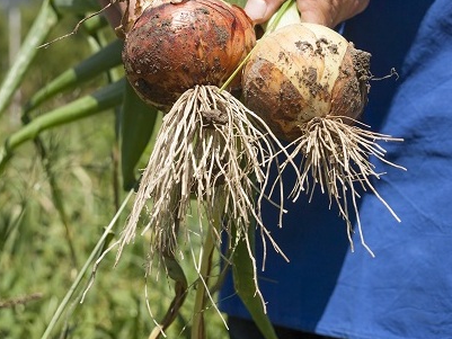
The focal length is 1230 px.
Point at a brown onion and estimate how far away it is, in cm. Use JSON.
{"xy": [185, 46], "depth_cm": 86.9}
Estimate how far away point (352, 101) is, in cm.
90.4
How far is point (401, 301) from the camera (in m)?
1.058
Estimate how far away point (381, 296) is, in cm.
106.8
